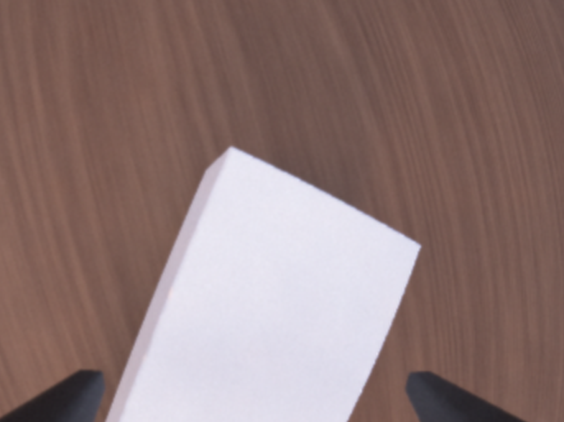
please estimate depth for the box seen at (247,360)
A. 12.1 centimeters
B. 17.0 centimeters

A.

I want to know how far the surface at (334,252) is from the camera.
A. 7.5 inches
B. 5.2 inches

B.

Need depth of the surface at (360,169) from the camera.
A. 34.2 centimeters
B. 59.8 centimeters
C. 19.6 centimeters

C.

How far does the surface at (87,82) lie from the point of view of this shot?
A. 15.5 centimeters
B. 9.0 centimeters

A.

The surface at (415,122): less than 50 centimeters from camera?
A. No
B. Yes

B.

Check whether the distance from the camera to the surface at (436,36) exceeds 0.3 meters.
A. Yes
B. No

B.

